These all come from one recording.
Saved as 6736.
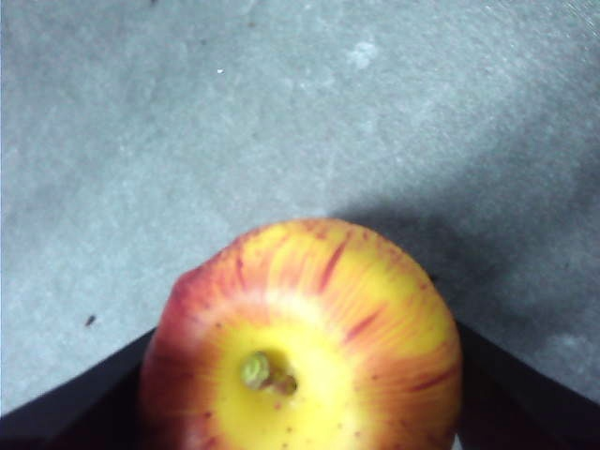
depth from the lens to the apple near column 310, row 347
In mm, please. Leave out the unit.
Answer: 74
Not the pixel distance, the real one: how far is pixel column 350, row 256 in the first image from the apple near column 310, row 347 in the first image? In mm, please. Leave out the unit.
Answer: 18
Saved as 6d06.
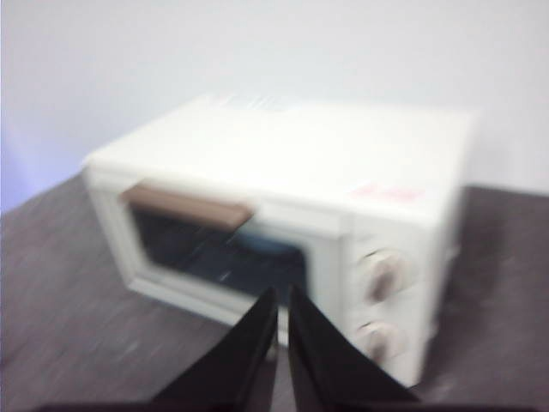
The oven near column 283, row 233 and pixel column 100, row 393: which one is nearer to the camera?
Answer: oven near column 283, row 233
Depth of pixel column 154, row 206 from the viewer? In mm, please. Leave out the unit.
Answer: 345
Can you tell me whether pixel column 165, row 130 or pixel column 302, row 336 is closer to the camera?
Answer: pixel column 302, row 336
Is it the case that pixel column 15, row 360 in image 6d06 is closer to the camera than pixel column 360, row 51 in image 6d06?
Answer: Yes.
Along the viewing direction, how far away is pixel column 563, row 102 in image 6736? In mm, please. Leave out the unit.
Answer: 125
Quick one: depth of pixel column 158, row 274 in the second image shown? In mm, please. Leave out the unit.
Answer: 459
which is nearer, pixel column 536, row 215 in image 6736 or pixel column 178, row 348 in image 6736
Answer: pixel column 178, row 348 in image 6736
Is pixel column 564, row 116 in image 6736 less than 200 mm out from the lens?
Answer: Yes.
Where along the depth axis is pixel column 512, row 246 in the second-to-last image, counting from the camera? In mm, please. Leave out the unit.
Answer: 125
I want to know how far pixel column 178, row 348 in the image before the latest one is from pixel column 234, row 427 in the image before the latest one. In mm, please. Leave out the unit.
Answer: 17
